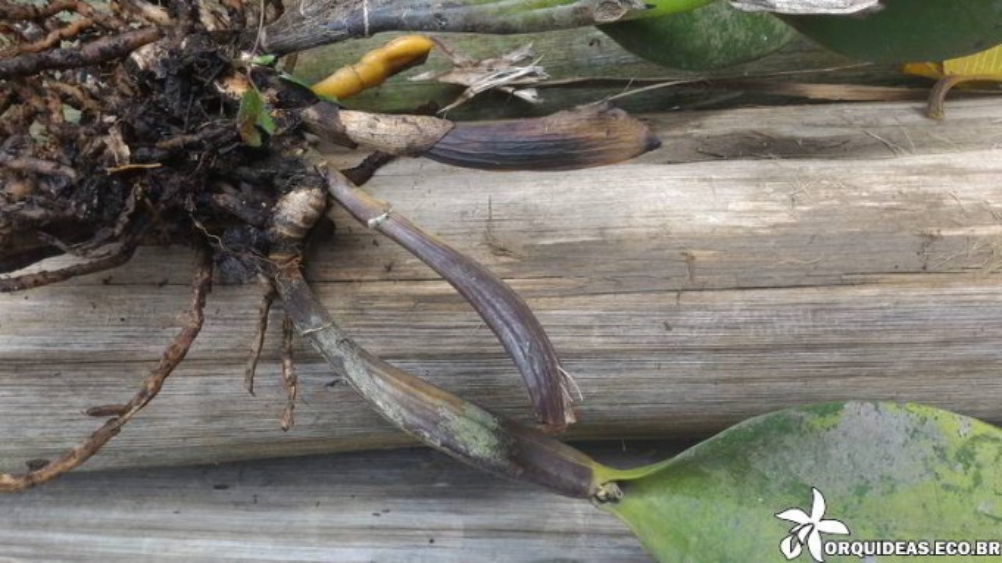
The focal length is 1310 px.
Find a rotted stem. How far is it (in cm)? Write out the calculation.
Position in the image: (442, 409)
Endpoints: (274, 277), (603, 497)
Size in pixels = sqrt((603 - 274)^2 + (497 - 277)^2) = 396 px
True size ≈ 12.5 cm
Distance from the camera = focal length * true size / size in pixels = 1310 * 12.5 / 396 = 41.4 cm
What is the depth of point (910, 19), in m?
0.408
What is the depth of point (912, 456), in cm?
41.1
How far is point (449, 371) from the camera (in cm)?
45.5
